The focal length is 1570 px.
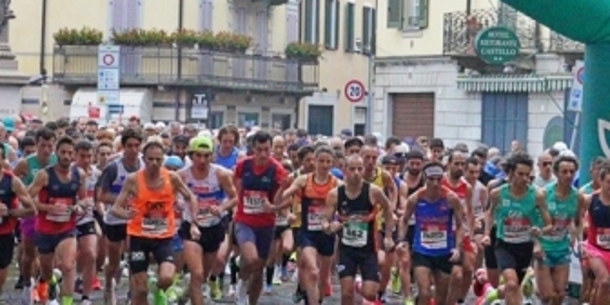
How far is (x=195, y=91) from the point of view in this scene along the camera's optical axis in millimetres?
52288

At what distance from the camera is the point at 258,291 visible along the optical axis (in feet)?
47.2

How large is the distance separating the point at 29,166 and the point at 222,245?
269cm

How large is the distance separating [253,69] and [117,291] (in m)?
37.9

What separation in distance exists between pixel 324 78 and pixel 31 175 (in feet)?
150

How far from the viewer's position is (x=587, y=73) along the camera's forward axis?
1706 centimetres

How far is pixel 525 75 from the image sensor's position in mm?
34337

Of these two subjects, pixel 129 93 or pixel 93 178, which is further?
pixel 129 93

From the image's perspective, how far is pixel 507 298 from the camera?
13357 mm

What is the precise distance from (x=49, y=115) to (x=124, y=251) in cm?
3454

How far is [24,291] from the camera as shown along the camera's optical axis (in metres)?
15.3

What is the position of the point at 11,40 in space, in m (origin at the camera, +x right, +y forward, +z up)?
(-9.92, 53.02, 3.78)

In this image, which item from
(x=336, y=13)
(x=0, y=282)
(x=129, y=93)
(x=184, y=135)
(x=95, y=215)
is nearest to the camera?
(x=0, y=282)

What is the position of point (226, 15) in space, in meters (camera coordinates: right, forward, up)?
(-2.78, 55.29, 4.83)

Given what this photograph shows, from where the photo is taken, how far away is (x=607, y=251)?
13766mm

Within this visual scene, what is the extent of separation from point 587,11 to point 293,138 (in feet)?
21.7

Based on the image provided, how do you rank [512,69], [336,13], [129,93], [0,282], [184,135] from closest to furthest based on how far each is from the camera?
[0,282] < [184,135] < [512,69] < [129,93] < [336,13]

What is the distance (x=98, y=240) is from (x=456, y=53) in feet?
66.4

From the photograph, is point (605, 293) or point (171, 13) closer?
point (605, 293)

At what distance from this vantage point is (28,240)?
1565cm

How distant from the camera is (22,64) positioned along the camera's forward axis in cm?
5263

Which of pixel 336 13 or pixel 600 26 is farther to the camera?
pixel 336 13

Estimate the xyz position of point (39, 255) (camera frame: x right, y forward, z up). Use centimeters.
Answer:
(-246, 1451, -95)
